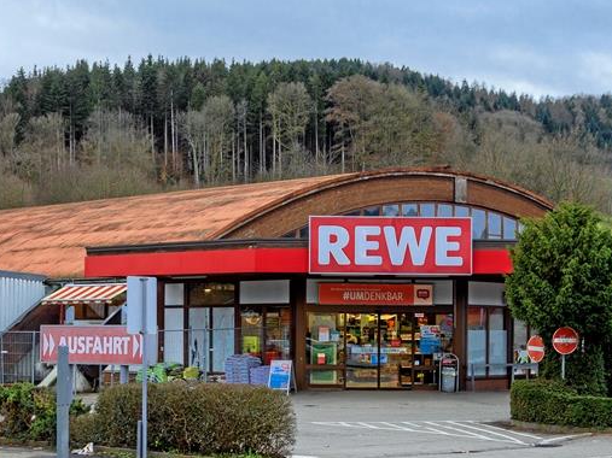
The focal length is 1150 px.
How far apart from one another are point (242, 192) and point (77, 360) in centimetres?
3473

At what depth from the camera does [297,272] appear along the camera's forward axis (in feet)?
121

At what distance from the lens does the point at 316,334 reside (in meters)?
38.5

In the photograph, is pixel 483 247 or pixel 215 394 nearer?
pixel 215 394

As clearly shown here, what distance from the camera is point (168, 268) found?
1518 inches

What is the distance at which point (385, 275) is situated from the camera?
37396 mm

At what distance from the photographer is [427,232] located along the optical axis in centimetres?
3600

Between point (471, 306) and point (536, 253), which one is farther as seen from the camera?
point (471, 306)

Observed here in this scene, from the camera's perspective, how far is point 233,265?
37.1 m

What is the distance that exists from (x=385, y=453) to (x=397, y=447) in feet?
3.99

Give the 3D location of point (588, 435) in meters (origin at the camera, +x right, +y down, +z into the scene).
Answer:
(6.20, 4.55, 24.86)

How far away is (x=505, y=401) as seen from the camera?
34118 mm

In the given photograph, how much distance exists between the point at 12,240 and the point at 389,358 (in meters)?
24.1

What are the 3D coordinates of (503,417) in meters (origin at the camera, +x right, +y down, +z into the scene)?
(5.02, 4.80, 28.84)

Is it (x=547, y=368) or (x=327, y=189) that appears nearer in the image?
(x=547, y=368)

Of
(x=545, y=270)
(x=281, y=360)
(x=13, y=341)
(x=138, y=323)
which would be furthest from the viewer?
(x=13, y=341)

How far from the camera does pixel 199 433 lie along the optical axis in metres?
18.1

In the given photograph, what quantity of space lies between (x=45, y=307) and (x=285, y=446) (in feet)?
89.3

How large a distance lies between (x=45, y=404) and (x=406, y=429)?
927 cm

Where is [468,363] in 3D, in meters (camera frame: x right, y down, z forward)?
(5.52, 4.56, 38.60)

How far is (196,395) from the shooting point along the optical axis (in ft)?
59.5

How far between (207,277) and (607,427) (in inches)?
701

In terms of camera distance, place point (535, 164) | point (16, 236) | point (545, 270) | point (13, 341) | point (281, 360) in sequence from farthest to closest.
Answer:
point (535, 164), point (16, 236), point (13, 341), point (281, 360), point (545, 270)
